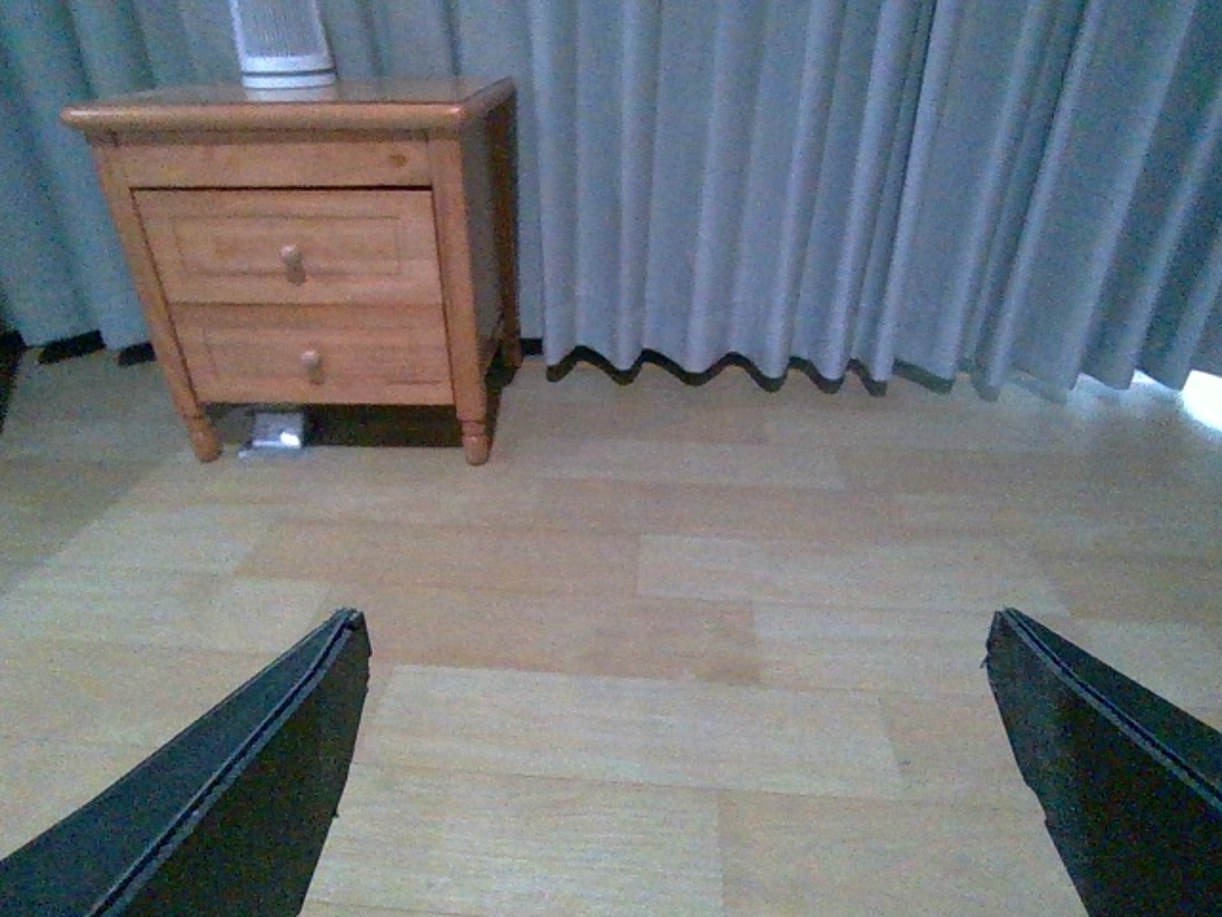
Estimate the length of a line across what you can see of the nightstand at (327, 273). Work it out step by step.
True span ≈ 53.0 cm
Opposite edges: (134, 278), (514, 270)
Span in the image = √((514 − 134)² + (278 − 270)²) = 380 px
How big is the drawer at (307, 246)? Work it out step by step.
True span ≈ 36.3 cm
Opposite edges: (149, 246), (436, 246)
Span in the image = 436 − 149 = 287 px
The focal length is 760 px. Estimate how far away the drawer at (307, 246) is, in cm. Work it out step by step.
Depth = focal length × true span / span in the image = 760 × 36.3 / 287 = 96.1 cm
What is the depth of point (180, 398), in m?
1.05
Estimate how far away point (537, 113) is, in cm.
110.4
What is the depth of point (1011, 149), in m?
1.07
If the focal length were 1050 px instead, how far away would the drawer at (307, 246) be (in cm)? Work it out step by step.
Depth = focal length × true span / span in the image = 1050 × 36.3 / 287 = 132.8 cm
